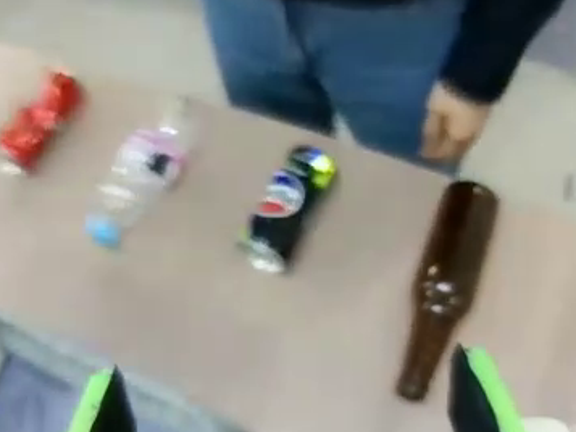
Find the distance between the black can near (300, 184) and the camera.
I'd say 0.515 metres.
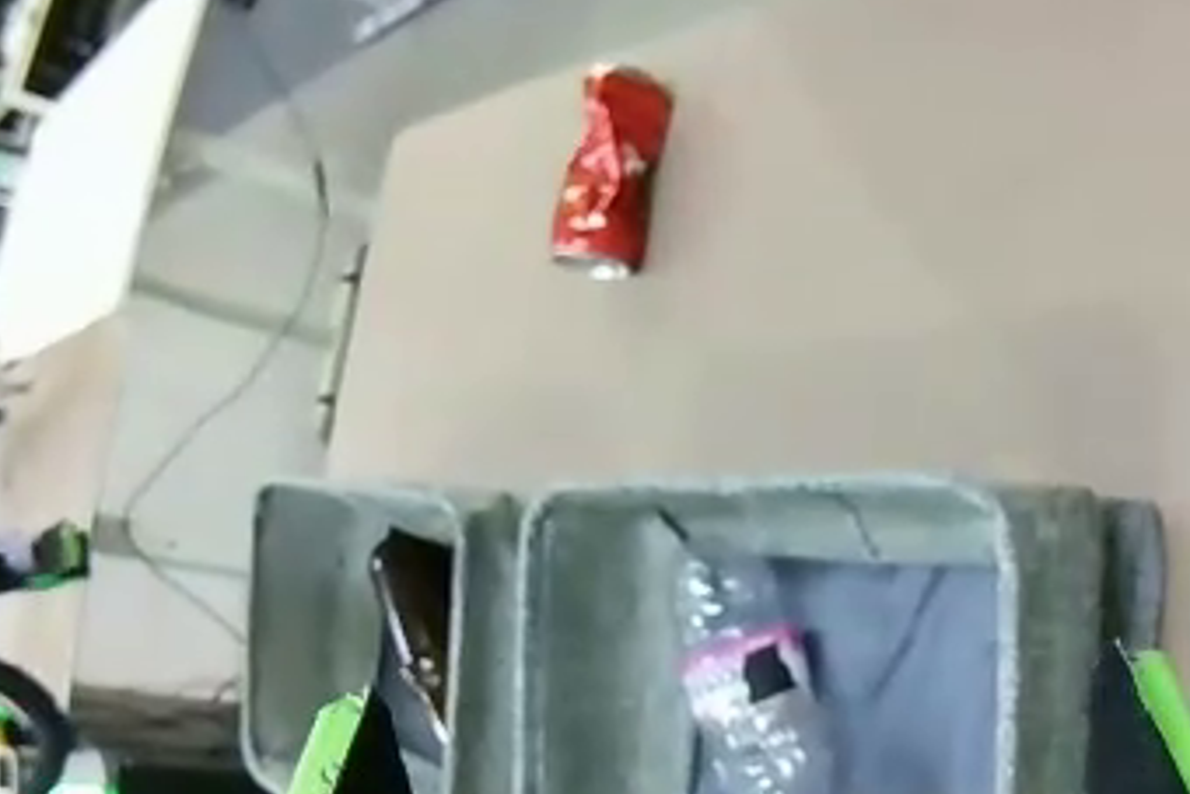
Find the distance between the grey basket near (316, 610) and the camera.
I'd say 0.889 metres.
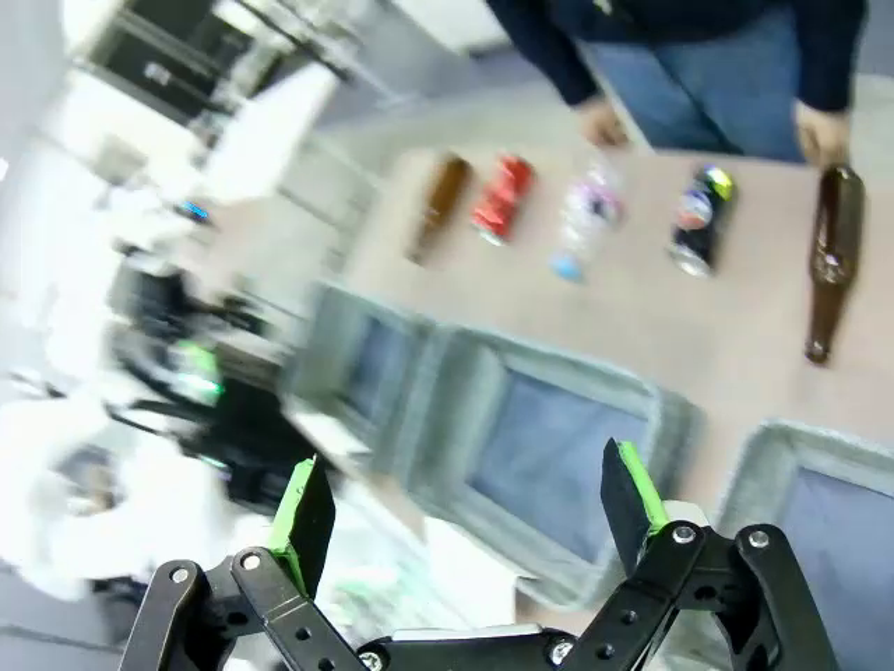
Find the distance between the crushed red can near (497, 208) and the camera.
I'd say 0.711 metres.
